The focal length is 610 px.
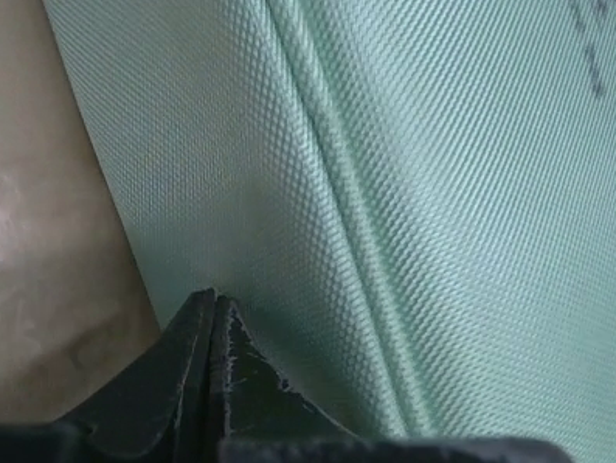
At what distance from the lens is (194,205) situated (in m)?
0.14

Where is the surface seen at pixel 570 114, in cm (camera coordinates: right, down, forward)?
(6.4, -2.9, 15.3)

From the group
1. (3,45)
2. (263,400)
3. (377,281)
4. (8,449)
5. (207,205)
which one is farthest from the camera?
(3,45)

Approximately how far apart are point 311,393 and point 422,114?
0.213 feet

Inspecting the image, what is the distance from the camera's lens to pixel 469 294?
0.13m

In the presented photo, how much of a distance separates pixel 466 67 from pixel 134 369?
91mm

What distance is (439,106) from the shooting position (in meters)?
0.12

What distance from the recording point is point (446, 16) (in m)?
0.13

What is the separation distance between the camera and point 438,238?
0.12 m

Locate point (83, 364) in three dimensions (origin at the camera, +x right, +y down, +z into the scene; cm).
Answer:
(-6.4, 3.7, 16.7)

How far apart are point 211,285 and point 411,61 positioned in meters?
0.07

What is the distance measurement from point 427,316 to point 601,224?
66mm

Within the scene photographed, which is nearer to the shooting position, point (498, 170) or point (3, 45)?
point (498, 170)

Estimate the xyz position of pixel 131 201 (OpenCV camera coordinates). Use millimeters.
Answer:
(-49, -8, 162)

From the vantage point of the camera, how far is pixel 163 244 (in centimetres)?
15.9

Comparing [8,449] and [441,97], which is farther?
[441,97]

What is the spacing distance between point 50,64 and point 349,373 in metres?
0.12

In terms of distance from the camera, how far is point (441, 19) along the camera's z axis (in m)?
0.13

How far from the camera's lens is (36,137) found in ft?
0.54

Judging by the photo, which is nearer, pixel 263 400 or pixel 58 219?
pixel 263 400

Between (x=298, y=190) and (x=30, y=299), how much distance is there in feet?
0.29

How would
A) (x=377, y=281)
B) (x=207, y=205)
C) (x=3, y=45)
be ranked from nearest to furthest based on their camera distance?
(x=377, y=281) → (x=207, y=205) → (x=3, y=45)

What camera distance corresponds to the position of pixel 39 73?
168 mm
